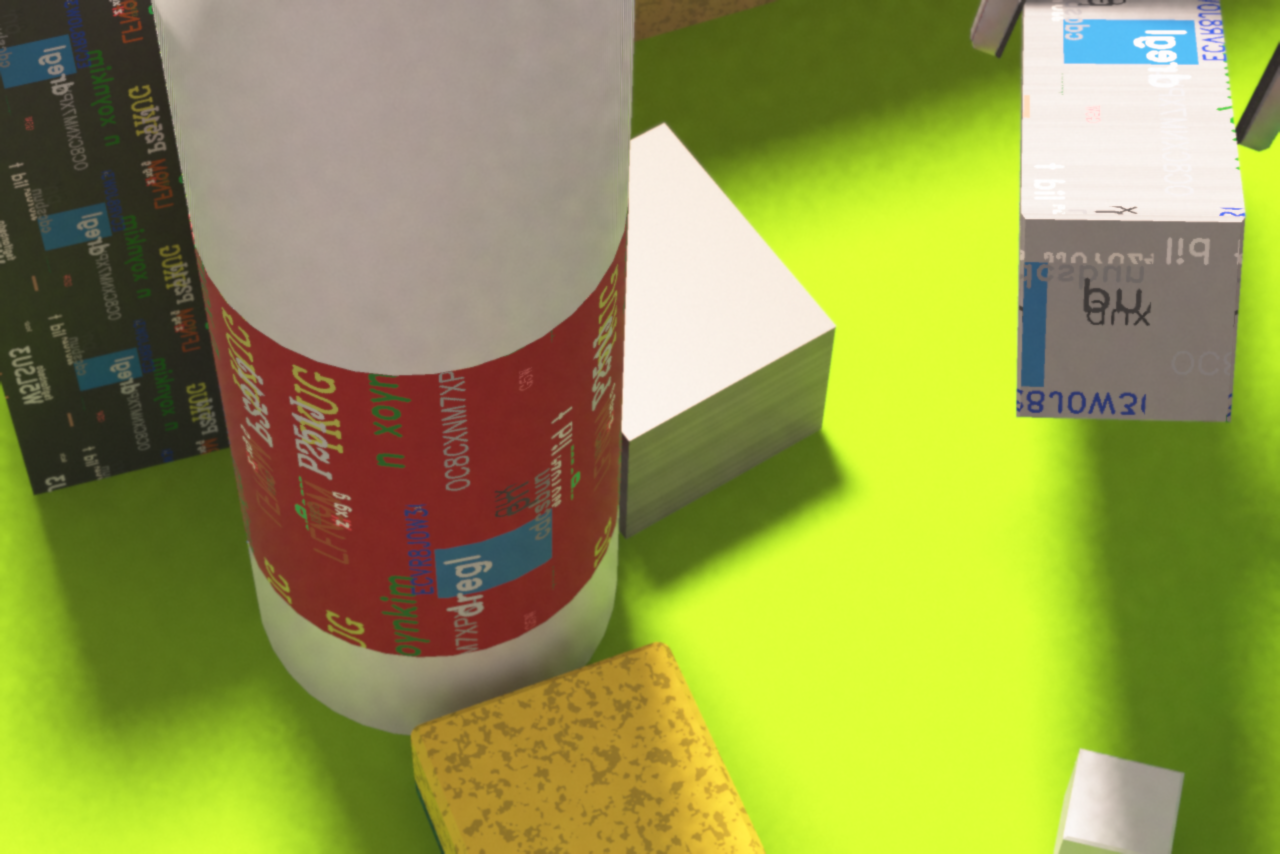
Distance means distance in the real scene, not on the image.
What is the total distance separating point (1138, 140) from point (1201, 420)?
0.06 metres

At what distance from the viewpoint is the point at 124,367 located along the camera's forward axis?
70.0 cm

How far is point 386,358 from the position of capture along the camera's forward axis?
565 millimetres

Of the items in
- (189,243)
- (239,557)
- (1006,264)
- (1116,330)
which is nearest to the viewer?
(1116,330)

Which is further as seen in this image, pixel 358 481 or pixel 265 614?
pixel 265 614

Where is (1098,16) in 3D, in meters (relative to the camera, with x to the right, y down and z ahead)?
(0.098, -0.088, 0.635)

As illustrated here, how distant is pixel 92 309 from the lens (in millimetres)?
678

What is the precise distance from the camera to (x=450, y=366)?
569mm

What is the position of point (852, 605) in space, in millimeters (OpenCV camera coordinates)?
(52, 44, 722)

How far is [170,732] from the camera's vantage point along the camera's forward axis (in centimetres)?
70.0

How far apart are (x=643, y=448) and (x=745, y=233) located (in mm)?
64

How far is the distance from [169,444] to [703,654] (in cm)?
14.2

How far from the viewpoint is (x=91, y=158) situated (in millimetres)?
633

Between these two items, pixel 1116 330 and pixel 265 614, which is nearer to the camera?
pixel 1116 330

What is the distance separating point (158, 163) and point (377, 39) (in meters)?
0.16

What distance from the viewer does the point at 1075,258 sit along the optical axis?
22.18 inches

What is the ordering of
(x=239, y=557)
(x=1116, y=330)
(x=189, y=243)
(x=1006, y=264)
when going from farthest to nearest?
(x=1006, y=264) > (x=239, y=557) > (x=189, y=243) > (x=1116, y=330)

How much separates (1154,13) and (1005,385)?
0.482ft

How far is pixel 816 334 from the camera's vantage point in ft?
2.33

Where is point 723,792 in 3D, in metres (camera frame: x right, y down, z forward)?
(0.019, 0.082, 0.661)

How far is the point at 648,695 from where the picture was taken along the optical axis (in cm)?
67.4

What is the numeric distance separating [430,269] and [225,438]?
0.687ft

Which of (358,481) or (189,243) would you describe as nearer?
(358,481)
